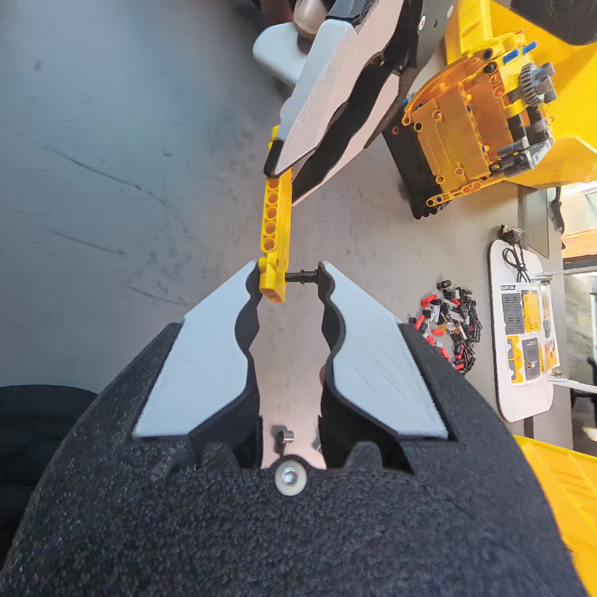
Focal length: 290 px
What distance separates point (90, 3) from the camera in centimeters?
=> It's roughly 14.5cm from the lens.
Range to point (473, 327) in centimeters?
=> Point (473, 327) sits about 32.7cm away.
How much distance separates the camera from point (40, 176) in centimeters?
=> 13.0cm or so.
Which sits further from the lens, point (117, 262) or point (275, 377)?
=> My answer is point (275, 377).
Would you say point (504, 320) is behind point (589, 59), depth-wise, from the camera's view? Write 1 for yes and 0 for no.
=> 0
